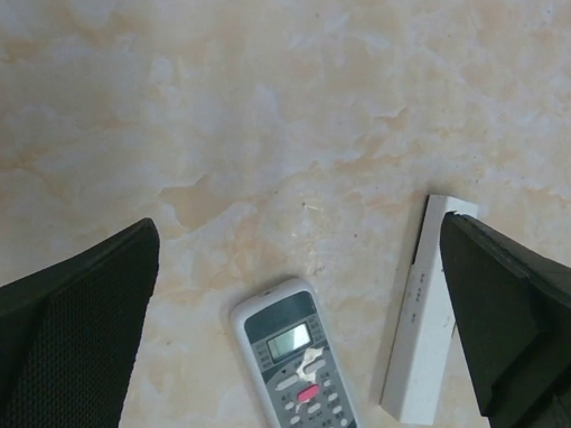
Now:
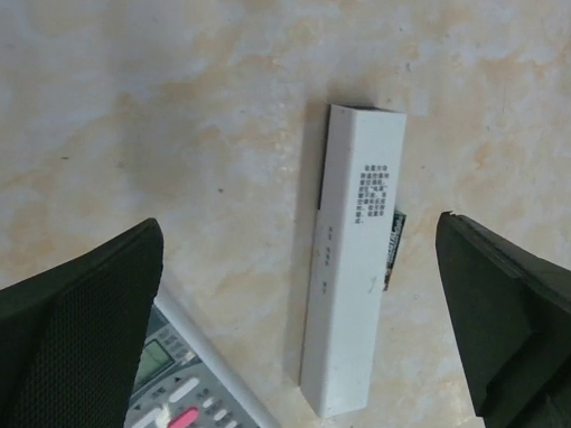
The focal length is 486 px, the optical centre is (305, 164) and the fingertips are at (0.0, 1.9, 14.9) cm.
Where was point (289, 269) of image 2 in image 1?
[387, 304]
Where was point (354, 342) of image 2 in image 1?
[430, 363]
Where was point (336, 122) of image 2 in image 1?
[433, 205]
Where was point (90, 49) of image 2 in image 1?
[304, 133]
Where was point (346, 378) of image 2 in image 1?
[421, 392]
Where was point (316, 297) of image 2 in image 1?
[404, 327]
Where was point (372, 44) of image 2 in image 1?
[456, 162]
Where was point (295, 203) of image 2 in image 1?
[398, 256]
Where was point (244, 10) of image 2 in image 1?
[387, 128]
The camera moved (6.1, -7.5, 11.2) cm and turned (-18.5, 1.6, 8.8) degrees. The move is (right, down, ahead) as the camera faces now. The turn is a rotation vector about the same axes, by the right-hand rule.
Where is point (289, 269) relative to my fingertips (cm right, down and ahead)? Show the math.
Same point in image 1: (387, 304)
Lens distortion: small
With the camera's turn undone = (387, 304) rotated by (18.5, -1.6, -8.8) degrees = (378, 131)
Parallax in y = 131 - 269 = -138 px
Pixels from centre = 131 - 164 = -33 px
Depth = (focal length * move down - pixels from centre * move ahead) / parallax = (486 * (-7.5) - (-33) * 11.2) / (-138) = (-3645 - (-369.6)) / (-138) = -3275.4 / (-138) = 23.7 cm
Right of the camera = (x - centre x) * depth / focal length = (289 - 305) * 23.7 / 486 = -0.8 cm
Down from the camera = (y - centre y) * depth / focal length = (269 - 164) * 23.7 / 486 = 5.1 cm
Offset = (right, down, depth) - fingertips = (-0.8, 5.1, 23.7) - (0.0, 1.9, 14.9) = (-0.8, 3.2, 8.8) cm
Between the fingers? no
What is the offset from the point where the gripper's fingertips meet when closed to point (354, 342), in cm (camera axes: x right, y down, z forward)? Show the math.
Same point in image 1: (430, 363)
Lens distortion: small
With the camera's turn undone = (430, 363) rotated by (18.5, -1.6, -8.8) degrees = (423, 177)
Parallax in y = 177 - 342 = -165 px
Pixels from centre = 177 - 164 = 13 px
Depth = (focal length * move down - pixels from centre * move ahead) / parallax = (486 * (-7.5) - 13 * 11.2) / (-165) = (-3645 - 145.6) / (-165) = -3790.6 / (-165) = 23.0 cm
Right of the camera = (x - centre x) * depth / focal length = (354 - 305) * 23.0 / 486 = 2.3 cm
Down from the camera = (y - centre y) * depth / focal length = (342 - 164) * 23.0 / 486 = 8.4 cm
Offset = (right, down, depth) - fingertips = (2.3, 8.4, 23.0) - (0.0, 1.9, 14.9) = (2.3, 6.5, 8.1) cm
Between the fingers? no
